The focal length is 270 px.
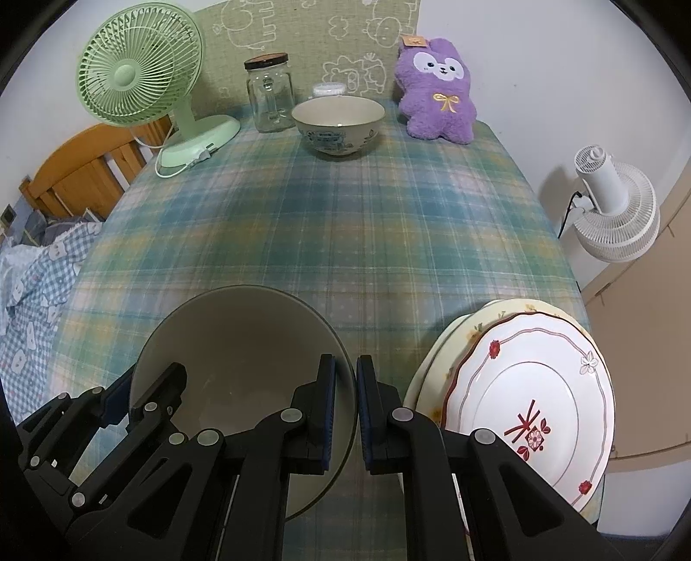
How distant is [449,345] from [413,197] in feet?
0.656

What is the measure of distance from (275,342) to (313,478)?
7.9cm

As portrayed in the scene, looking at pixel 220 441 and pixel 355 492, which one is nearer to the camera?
pixel 220 441

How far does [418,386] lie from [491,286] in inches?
5.64

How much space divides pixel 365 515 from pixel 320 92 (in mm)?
519

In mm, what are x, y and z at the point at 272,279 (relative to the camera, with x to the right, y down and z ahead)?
(-67, -16, 246)

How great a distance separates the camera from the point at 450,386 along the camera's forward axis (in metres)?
0.146

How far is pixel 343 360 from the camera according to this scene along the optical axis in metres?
0.119

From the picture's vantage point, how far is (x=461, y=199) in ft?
0.981

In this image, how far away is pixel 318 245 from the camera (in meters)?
0.264

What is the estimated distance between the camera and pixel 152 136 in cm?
43.2

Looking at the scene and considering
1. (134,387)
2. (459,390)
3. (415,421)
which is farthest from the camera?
(459,390)

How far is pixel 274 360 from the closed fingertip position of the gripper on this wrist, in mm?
49

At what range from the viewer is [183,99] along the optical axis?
26.3 cm

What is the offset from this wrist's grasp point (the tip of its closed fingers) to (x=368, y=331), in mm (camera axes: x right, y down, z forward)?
(20, -7, 91)

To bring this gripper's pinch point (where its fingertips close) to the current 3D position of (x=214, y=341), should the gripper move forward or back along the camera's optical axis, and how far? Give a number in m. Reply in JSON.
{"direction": "forward", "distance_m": 0.020}

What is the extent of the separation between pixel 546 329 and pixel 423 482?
182 mm

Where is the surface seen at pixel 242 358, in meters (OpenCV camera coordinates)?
(-0.064, 0.040, 0.156)

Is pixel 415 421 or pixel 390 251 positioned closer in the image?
pixel 415 421

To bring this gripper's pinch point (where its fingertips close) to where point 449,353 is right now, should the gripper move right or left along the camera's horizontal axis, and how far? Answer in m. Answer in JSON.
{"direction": "right", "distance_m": 0.070}

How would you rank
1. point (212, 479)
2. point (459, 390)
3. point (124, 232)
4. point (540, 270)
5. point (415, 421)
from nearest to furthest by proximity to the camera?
point (212, 479), point (415, 421), point (459, 390), point (540, 270), point (124, 232)

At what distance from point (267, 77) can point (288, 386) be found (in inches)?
16.70

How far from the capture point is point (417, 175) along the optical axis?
320 mm

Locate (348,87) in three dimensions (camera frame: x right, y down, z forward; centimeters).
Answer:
(0.9, -42.5, 41.9)

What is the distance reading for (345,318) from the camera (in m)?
0.226

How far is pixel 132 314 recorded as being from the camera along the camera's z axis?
22.9 cm

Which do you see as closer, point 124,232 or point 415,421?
point 415,421
